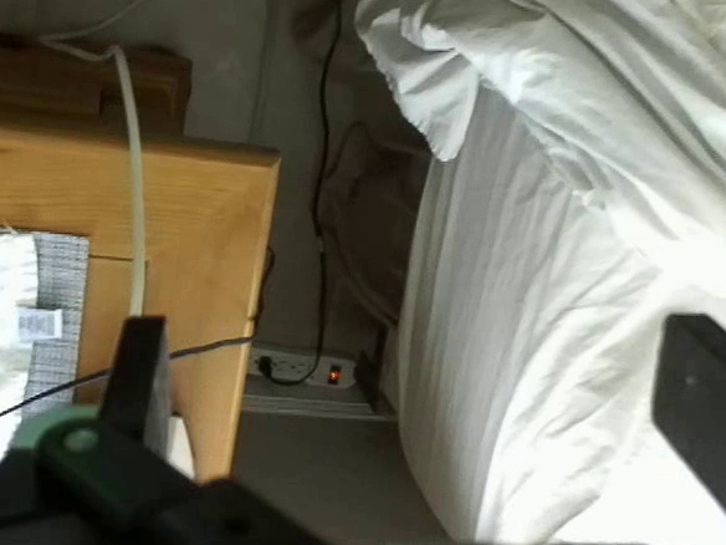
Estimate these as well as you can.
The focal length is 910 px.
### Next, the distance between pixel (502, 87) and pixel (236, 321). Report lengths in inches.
About 11.3 inches.

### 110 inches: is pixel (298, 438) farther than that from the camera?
No.

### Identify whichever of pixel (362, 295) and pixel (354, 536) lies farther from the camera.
Pixel (362, 295).

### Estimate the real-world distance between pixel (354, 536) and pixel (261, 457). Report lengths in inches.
About 8.7 inches.

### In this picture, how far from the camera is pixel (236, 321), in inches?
About 26.5 inches.

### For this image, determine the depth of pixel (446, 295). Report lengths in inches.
About 37.3 inches.

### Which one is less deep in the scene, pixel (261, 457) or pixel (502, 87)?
Pixel (502, 87).

